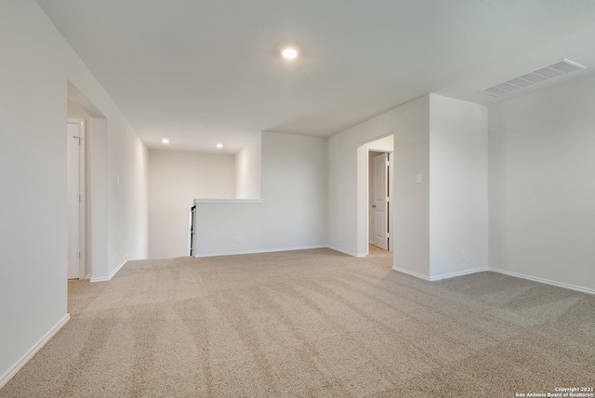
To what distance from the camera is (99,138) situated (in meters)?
3.38

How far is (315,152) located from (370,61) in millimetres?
3301

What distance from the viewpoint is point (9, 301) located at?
151 centimetres

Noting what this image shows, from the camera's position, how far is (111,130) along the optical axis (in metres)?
3.57

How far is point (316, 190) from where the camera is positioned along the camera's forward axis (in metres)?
5.92

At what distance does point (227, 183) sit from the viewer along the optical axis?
8273 mm

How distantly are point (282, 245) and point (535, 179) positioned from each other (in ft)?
14.0

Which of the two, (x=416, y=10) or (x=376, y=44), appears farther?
(x=376, y=44)

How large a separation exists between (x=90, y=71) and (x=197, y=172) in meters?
5.27

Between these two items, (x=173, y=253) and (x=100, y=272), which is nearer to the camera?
(x=100, y=272)

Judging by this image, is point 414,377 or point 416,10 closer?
point 414,377

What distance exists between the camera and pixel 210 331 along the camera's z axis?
2.06 metres

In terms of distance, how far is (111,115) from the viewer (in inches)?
140

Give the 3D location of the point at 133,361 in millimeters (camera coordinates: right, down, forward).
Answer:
(-1045, 1033, 1664)

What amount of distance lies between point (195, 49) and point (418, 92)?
270 centimetres

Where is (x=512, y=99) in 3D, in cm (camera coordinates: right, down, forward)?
(298, -137, 362)

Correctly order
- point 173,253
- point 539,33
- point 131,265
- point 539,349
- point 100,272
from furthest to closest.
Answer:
point 173,253 → point 131,265 → point 100,272 → point 539,33 → point 539,349

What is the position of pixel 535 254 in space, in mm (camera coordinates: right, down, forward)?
(3103, 720, 3400)

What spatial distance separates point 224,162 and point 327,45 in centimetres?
645

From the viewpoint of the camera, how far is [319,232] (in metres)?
5.96

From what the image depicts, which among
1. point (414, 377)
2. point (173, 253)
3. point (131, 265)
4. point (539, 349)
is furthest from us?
point (173, 253)

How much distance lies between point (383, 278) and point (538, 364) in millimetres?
1909

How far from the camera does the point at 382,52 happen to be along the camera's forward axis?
2.47 m
